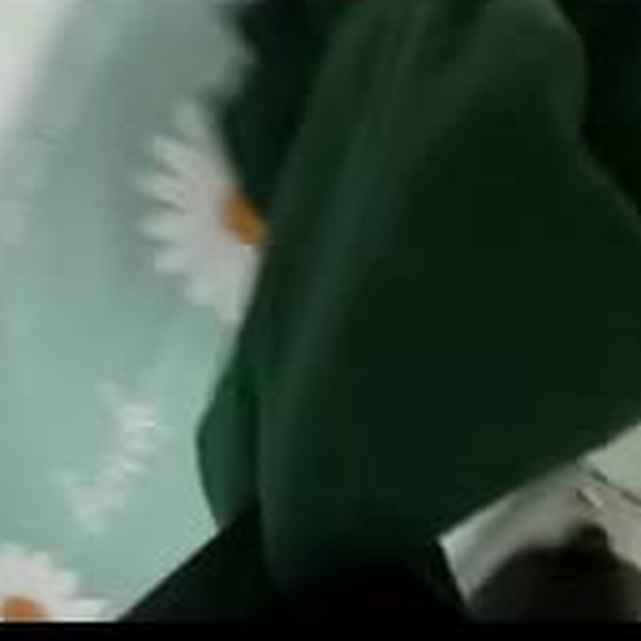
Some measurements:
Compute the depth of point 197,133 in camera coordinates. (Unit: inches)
Looks like 16.7 in.
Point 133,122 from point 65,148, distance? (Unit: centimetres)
Looks like 4.3 cm.
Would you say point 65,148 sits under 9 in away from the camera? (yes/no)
no
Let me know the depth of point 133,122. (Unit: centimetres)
Point 133,122 sits about 43.6 cm away.
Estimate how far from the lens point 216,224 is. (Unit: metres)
About 0.438 m from the camera.
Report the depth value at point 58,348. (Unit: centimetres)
The camera is 48.3 cm from point 58,348.
